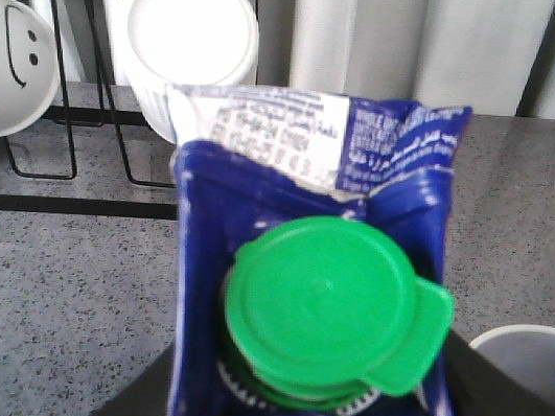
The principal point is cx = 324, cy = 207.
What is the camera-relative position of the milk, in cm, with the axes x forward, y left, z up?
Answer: (8.1, 0.2, -0.5)
